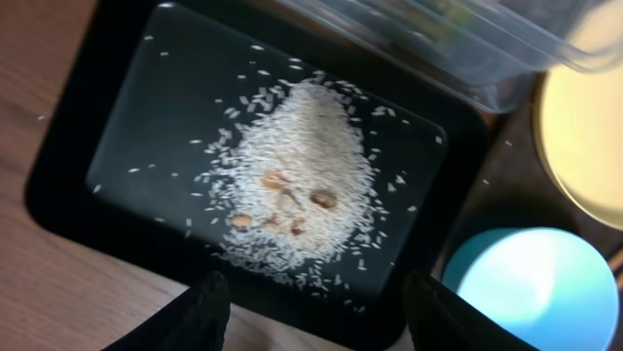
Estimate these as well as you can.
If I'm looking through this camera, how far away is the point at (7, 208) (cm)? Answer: 24.1 centimetres.
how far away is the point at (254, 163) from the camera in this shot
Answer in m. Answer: 0.244 metres.
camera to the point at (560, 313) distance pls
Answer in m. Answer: 0.259 metres.
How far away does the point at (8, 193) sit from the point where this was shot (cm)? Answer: 24.0 centimetres.
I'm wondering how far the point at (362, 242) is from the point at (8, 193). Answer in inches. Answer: 10.9 inches.
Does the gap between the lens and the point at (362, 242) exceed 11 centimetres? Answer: Yes.
